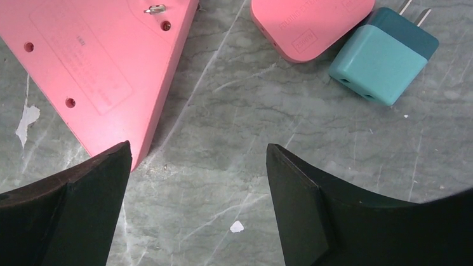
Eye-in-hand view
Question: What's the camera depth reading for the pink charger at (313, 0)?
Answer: 6.5 inches

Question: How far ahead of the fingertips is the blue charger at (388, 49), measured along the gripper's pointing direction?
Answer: 1.9 inches

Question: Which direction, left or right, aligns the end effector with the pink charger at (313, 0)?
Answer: right

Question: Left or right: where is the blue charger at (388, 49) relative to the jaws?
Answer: right

